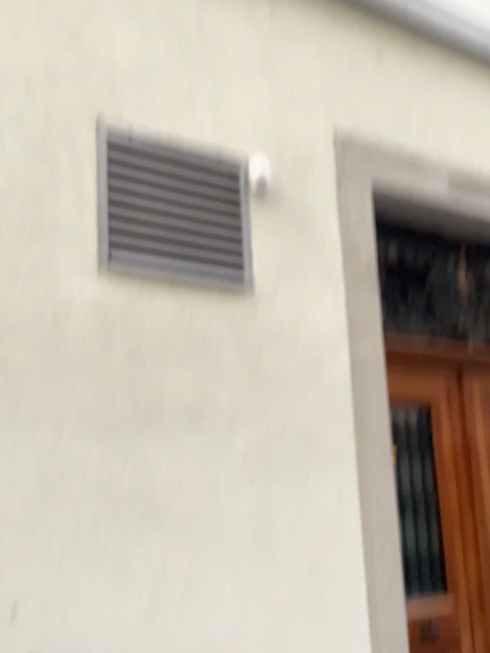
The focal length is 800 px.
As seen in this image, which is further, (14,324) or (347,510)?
(347,510)

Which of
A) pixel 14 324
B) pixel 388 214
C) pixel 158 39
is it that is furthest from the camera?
pixel 388 214

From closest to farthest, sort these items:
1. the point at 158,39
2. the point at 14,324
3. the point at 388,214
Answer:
the point at 14,324 → the point at 158,39 → the point at 388,214

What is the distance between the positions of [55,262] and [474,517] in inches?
93.5

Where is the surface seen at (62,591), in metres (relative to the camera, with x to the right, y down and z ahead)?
(-0.51, 0.74, 2.22)

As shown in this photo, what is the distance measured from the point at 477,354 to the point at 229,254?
5.44ft

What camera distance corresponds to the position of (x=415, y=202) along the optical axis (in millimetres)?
3602

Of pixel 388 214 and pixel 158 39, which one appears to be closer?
pixel 158 39

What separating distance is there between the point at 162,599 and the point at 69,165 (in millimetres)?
1370

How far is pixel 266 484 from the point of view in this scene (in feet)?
8.94

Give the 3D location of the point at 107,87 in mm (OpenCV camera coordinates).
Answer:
(-456, -788, 2687)

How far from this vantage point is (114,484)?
239cm

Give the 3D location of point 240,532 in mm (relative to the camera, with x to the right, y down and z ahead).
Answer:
(-15, 678, 2618)

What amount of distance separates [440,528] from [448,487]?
193 mm

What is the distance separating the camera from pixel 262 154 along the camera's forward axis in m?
3.05

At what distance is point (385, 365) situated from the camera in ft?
11.7

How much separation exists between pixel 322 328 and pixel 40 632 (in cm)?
146

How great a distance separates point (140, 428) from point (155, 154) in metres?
0.94

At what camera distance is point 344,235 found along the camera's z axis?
317cm

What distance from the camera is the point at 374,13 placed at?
11.8 ft

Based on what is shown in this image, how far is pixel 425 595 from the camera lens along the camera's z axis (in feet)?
11.5

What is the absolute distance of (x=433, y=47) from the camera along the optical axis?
3.82m
